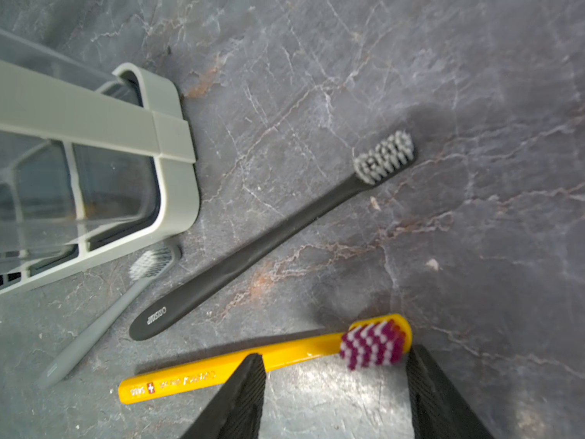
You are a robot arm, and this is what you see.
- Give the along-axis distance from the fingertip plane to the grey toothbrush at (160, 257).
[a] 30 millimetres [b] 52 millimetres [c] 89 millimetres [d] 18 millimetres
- b
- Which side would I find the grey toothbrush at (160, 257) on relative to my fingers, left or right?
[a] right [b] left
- b
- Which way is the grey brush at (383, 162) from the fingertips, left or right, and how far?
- 17 millimetres right
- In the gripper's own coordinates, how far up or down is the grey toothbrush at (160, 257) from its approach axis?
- 13 millimetres up
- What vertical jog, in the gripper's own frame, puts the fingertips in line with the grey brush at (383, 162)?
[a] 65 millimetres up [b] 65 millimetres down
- a
